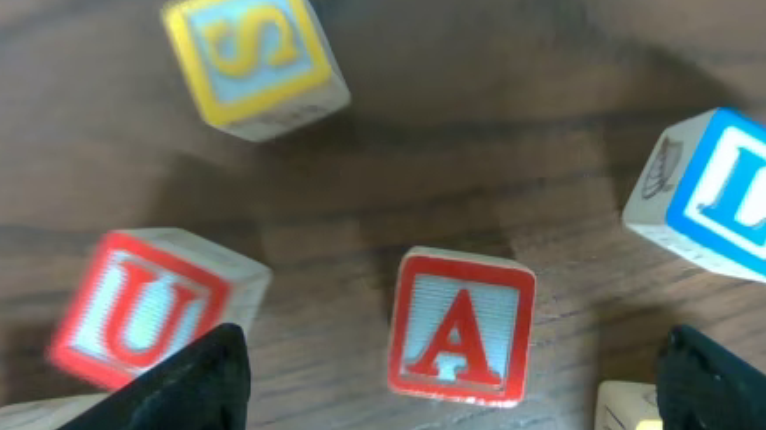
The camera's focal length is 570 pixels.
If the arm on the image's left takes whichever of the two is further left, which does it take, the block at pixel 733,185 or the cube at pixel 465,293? the cube
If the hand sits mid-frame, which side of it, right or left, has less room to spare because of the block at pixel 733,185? right
